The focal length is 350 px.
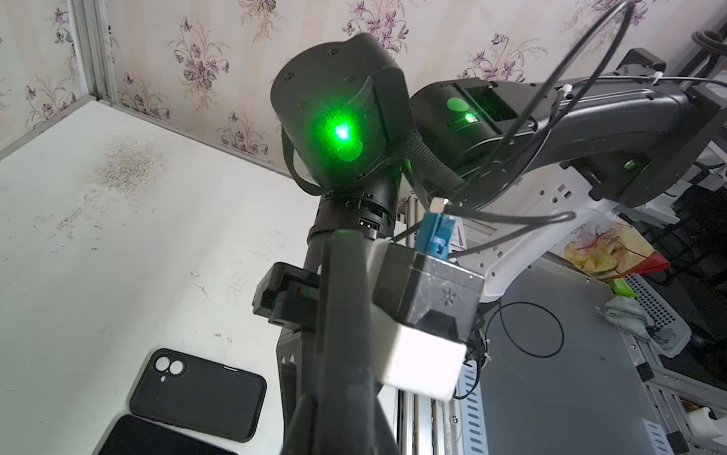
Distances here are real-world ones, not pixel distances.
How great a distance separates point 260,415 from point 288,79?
1.335 ft

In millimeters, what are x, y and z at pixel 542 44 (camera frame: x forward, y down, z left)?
(615, -295, -305)

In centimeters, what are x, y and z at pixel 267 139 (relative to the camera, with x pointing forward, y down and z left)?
(79.2, -19.0, 22.5)

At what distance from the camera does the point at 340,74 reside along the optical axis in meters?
0.186

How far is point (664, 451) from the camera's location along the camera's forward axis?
65.7 cm

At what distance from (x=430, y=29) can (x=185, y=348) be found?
24.28 inches

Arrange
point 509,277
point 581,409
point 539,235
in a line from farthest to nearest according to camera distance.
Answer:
point 581,409 > point 509,277 > point 539,235

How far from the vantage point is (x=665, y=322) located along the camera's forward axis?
1.283 m

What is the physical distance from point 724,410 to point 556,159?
846 millimetres

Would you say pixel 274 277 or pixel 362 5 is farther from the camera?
pixel 362 5

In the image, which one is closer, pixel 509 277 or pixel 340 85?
pixel 340 85

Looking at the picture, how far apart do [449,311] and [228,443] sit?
1.350ft

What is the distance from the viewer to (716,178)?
2.381 ft

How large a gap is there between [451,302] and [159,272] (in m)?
0.515

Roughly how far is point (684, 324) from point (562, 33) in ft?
3.846

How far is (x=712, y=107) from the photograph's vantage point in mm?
305

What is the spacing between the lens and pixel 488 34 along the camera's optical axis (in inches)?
24.18

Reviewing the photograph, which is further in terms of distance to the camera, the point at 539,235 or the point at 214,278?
the point at 214,278

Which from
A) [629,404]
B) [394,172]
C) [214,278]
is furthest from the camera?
[629,404]

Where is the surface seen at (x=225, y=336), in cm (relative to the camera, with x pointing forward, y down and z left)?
(49.3, 14.3, 19.7)

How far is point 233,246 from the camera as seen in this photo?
0.587 m

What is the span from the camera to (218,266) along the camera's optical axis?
55.5 centimetres

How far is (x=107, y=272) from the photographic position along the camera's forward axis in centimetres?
48.2
